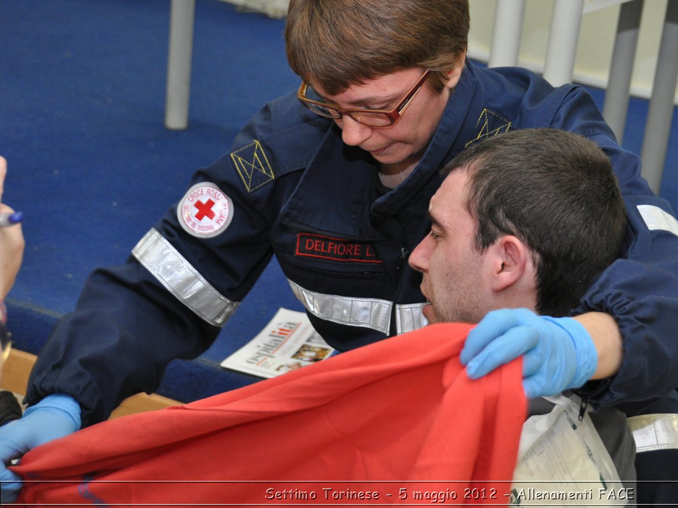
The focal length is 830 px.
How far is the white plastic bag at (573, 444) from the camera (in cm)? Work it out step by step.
Edges: (518, 452), (635, 452)
Physical span ≈ 13.3 cm
Span in pixels = 635 - 518 = 117 px
Distance = focal length · physical span / span in pixels = 830 · 13.3 / 117 = 94.4 cm
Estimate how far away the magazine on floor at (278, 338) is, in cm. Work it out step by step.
Edges: (232, 370), (304, 312)
Physical span ≈ 22.4 cm
Span in pixels = √((304 - 232)² + (370 - 312)²) = 92 px
Distance = focal length · physical span / span in pixels = 830 · 22.4 / 92 = 202.1 cm
